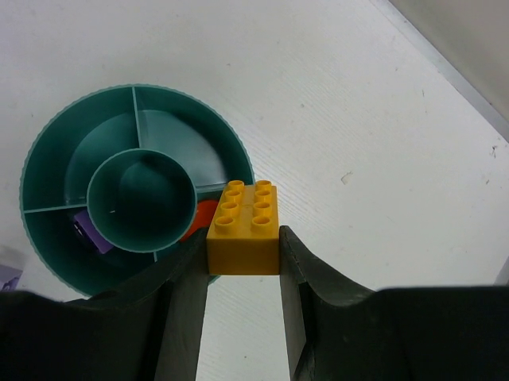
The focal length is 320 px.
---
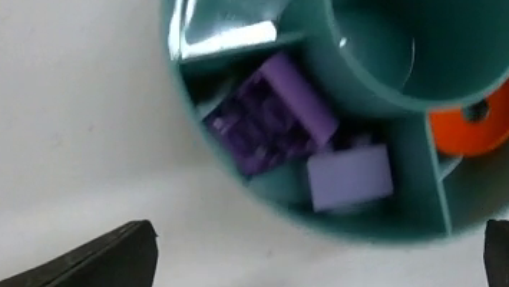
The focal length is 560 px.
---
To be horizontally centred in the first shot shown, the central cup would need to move right.
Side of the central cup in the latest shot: right.
